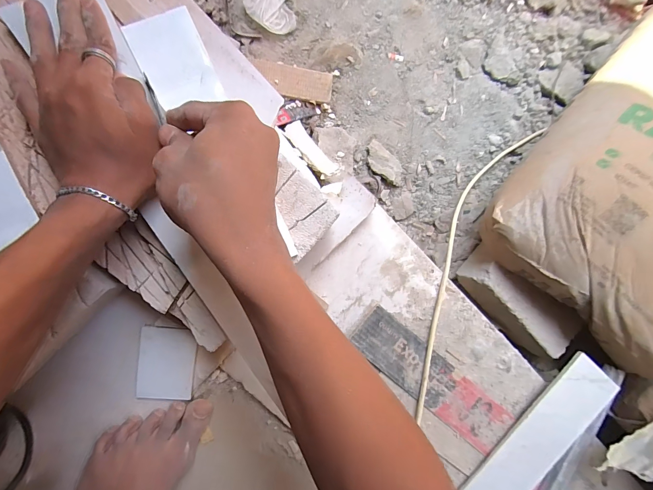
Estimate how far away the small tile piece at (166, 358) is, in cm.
37.8
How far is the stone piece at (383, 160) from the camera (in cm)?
53.6
